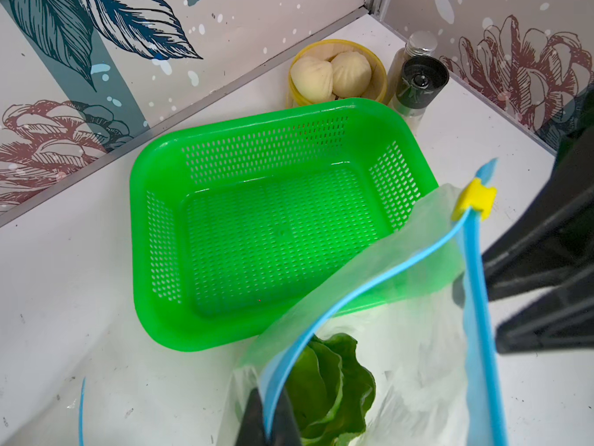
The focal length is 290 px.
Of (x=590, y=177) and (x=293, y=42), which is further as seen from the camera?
(x=293, y=42)

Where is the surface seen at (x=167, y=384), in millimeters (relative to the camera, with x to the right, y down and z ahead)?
(-164, 191, 351)

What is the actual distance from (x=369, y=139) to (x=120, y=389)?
469 millimetres

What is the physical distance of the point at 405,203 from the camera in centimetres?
42.8

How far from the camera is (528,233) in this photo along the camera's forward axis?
0.123 metres

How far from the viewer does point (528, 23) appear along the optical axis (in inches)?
21.86

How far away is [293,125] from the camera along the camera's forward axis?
16.81 inches

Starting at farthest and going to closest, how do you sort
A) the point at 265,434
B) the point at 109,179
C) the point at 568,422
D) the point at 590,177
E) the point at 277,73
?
the point at 277,73
the point at 109,179
the point at 568,422
the point at 590,177
the point at 265,434

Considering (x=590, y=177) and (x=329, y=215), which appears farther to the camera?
(x=329, y=215)

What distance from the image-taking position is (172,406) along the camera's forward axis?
34.3 centimetres

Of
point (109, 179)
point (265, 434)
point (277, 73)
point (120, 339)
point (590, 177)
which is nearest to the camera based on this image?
point (265, 434)

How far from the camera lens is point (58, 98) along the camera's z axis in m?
0.405

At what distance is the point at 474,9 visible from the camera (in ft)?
1.975

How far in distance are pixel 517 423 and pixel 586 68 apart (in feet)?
1.697

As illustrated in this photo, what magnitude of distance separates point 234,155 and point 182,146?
76 millimetres

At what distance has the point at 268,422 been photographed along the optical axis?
0.075 meters

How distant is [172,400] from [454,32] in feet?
2.603

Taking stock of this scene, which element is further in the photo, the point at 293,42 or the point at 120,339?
the point at 293,42

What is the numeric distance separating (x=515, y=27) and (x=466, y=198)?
64.7cm

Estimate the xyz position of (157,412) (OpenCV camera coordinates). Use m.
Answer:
(-0.172, 0.217, 0.339)

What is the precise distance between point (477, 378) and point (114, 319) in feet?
1.386

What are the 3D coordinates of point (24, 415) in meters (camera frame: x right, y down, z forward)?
(-0.334, 0.221, 0.318)

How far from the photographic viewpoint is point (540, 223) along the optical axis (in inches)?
4.83
